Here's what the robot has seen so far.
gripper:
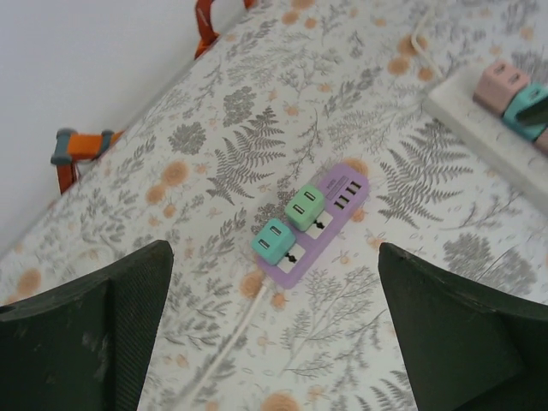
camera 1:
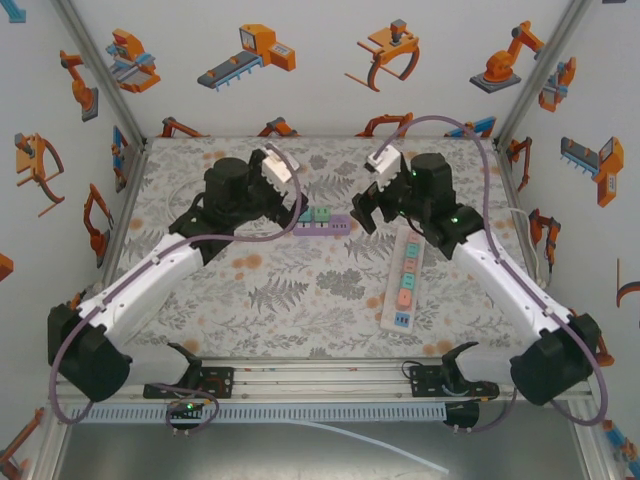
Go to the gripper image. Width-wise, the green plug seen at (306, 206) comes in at 4.3 centimetres.
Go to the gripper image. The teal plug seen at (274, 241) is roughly 4.1 centimetres across.
